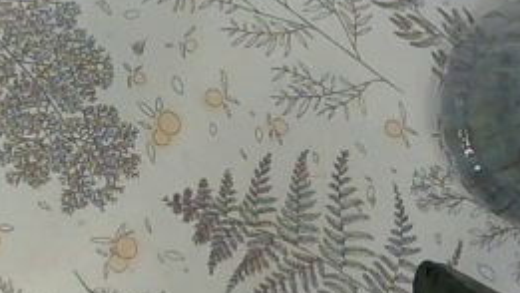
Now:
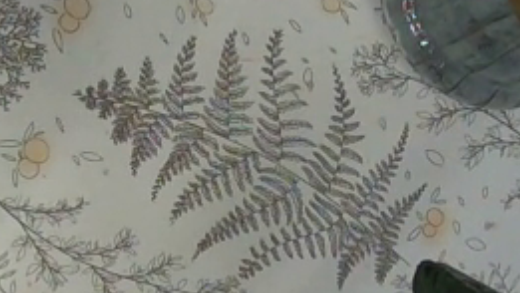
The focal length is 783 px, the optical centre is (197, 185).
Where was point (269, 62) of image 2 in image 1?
[336, 179]
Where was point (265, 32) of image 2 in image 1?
[334, 152]
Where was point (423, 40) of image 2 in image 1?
[476, 166]
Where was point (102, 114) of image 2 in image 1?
[186, 218]
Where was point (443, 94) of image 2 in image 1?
[494, 214]
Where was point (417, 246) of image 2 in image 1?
out of view
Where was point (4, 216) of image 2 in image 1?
out of view
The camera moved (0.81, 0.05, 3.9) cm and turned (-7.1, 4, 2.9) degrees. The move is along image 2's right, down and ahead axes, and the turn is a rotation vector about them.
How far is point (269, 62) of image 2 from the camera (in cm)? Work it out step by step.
Match in image 1: (336, 179)
Lens distortion: small
Without the rotation = (336, 179) rotated by (7.1, -4, -2.9) degrees = (278, 76)
Disparity in y = 76 - 62 = 14 px
Pixels from centre = 76 - 185 = -109 px
Depth = (focal length × move down - pixels from centre × move ahead) / disparity = (783 × 0.05 - (-109) × 3.9) / 14 = (39.15 - (-425.1)) / 14 = 464.25 / 14 = 33.2 cm
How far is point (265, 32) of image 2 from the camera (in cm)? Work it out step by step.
Match in image 1: (334, 152)
Lens distortion: small
Without the rotation = (334, 152) rotated by (7.1, -4, -2.9) degrees = (275, 49)
Disparity in y = 49 - 32 = 17 px
Pixels from centre = 49 - 185 = -136 px
Depth = (focal length × move down - pixels from centre × move ahead) / disparity = (783 × 0.05 - (-136) × 3.9) / 17 = (39.15 - (-530.4)) / 17 = 569.55 / 17 = 33.5 cm
